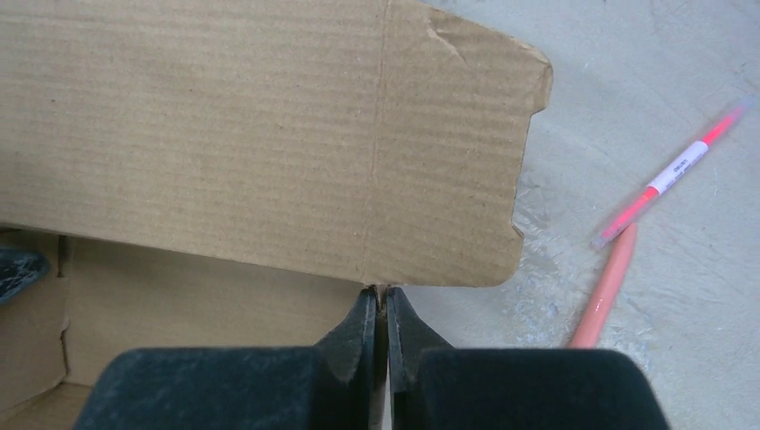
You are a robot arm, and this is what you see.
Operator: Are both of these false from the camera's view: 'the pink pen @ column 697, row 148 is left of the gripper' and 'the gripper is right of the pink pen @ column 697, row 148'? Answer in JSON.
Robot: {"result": "yes"}
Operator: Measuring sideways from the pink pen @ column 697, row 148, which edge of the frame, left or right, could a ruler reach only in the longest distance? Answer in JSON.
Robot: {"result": "left"}
